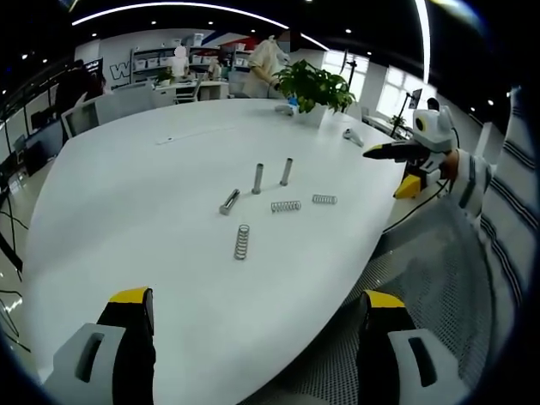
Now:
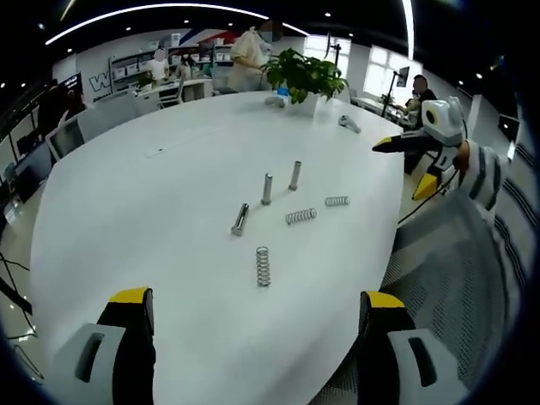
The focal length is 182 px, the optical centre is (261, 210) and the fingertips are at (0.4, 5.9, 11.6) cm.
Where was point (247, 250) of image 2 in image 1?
[231, 227]
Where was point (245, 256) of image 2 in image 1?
[227, 232]
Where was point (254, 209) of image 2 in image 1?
[244, 195]
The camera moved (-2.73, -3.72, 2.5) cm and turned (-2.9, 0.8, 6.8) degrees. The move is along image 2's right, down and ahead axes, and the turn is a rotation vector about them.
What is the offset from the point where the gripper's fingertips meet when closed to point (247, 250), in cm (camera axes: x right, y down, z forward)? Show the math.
In image 1: (231, 227)
Lens distortion: small
Without the rotation = (231, 227) rotated by (2.9, -0.8, -6.8) degrees = (230, 221)
Parallax in y = 221 - 250 = -29 px
Pixels from centre = 221 - 210 = 11 px
Depth = (focal length * move down - pixels from centre * move ahead) / parallax = (182 * (-3.72) - 11 * 2.5) / (-29) = (-677.04 - 27.5) / (-29) = -704.54 / (-29) = 24.3 cm
Right of the camera: about -1.9 cm
Down from the camera: about 5.5 cm
Offset = (right, down, depth) - fingertips = (-1.9, 5.5, 24.3) - (0.4, 5.9, 11.6) = (-2.3, -0.4, 12.7) cm
If I closed now, would that point be between the fingertips? no
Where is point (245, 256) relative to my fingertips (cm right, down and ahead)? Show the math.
In image 1: (227, 232)
Lens distortion: small
Without the rotation = (227, 232) rotated by (2.9, -0.8, -6.8) degrees = (227, 227)
Parallax in y = 227 - 256 = -29 px
Pixels from centre = 227 - 210 = 17 px
Depth = (focal length * move down - pixels from centre * move ahead) / parallax = (182 * (-3.72) - 17 * 2.5) / (-29) = (-677.04 - 42.5) / (-29) = -719.54 / (-29) = 24.8 cm
Right of the camera: about -2.3 cm
Down from the camera: about 6.6 cm
Offset = (right, down, depth) - fingertips = (-2.3, 6.6, 24.8) - (0.4, 5.9, 11.6) = (-2.7, 0.7, 13.2) cm
If I closed now, would that point be between the fingertips? no
